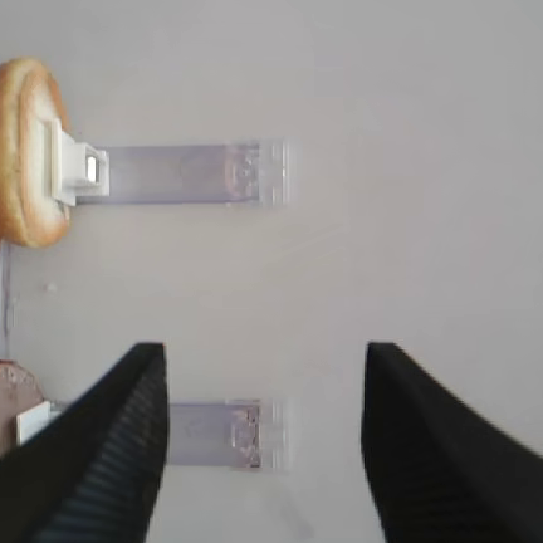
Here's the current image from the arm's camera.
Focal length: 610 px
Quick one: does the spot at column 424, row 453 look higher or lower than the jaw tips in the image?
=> lower
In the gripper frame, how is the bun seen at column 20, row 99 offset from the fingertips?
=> left by 10.7 centimetres, up by 3.3 centimetres, forward by 17.4 centimetres
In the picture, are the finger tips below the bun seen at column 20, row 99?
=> yes
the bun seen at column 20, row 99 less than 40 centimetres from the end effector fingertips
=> yes
